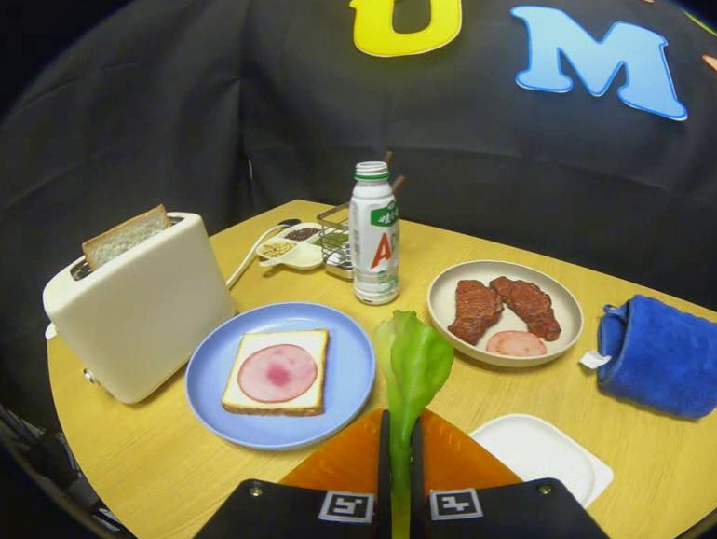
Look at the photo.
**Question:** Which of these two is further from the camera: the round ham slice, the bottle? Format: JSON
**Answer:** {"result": "bottle"}

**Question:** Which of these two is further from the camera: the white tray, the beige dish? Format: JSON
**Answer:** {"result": "beige dish"}

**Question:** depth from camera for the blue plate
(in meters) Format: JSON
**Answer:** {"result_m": 0.274}

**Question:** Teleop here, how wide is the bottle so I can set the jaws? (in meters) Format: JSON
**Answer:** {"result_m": 0.061}

